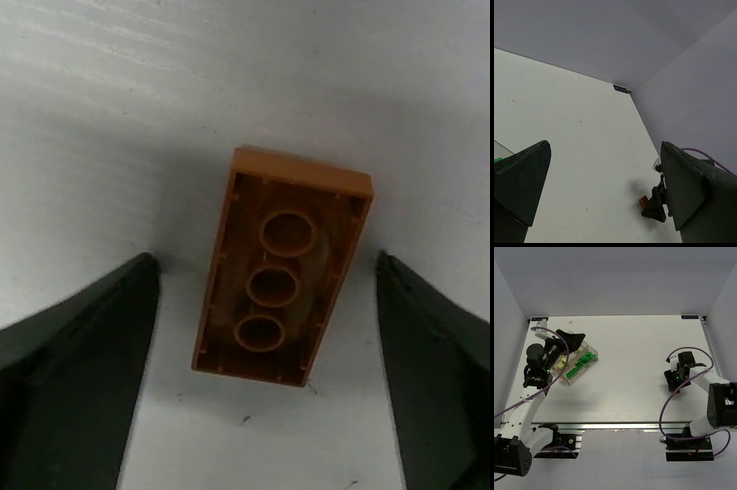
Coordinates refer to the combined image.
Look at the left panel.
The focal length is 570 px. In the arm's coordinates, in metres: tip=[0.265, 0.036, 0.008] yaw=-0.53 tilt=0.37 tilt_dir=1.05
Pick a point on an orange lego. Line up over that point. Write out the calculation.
Orange lego: pixel (284, 287)
Where the gripper would land: (266, 267)
Error right in the image ≈ 0.005 m
Error up in the image ≈ -0.001 m
Image right, in the arm's axes = (cos(yaw), sin(yaw)) = (cos(-0.53), sin(-0.53)) = (0.863, -0.506)
Image up, in the arm's axes = (-sin(yaw), cos(yaw)) = (0.506, 0.863)
Move = error right × image right + error up × image up = 0.005 × (0.863, -0.506) + (-0.001) × (0.506, 0.863) = (0.004, -0.003) m
Target = tip + move = (0.265, 0.036) + (0.004, -0.003) = (0.269, 0.033) m
Distance to move = √(0.004² + (-0.003)²) = 0.005 m
Lined up to begin with (within 0.02 m)? 0.005 < 0.02, so yes
